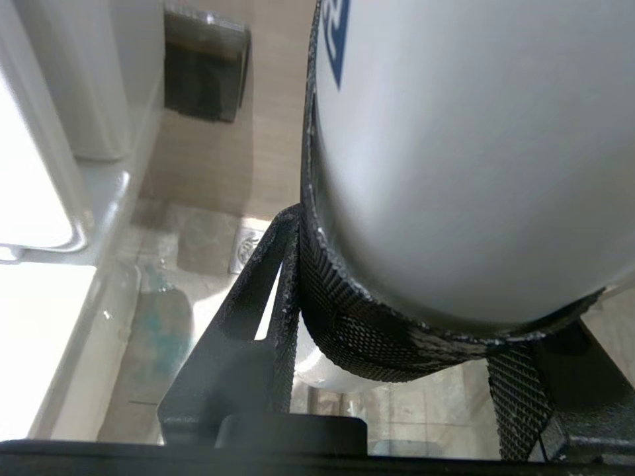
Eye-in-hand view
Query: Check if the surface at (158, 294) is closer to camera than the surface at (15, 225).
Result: nope
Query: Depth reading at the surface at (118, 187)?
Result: 34.3cm
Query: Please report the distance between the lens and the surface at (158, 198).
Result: 84.6cm
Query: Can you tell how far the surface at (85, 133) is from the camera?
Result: 30.5cm
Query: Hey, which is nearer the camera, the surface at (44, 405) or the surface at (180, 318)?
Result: the surface at (44, 405)
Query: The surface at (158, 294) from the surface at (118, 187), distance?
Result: 47.1cm
